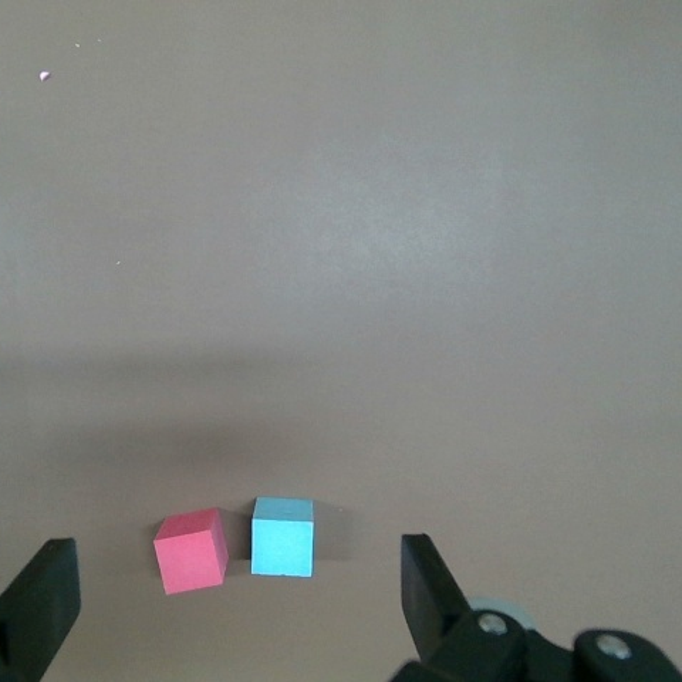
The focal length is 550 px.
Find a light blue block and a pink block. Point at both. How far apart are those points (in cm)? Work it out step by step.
Light blue block: at (282, 519), depth ~ 55.4 cm
Pink block: at (191, 546), depth ~ 55.1 cm
Offset across the image ~ 9.5 cm
Depth offset = 55.4 - 55.1 = 0.3 cm
Straight-line distance = sqrt(offset across the image**2 + depth offset**2) = sqrt(9.5**2 + 0.3**2) = 9.5 cm
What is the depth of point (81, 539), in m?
0.614
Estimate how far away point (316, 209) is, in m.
0.564
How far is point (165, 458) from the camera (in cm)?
60.0
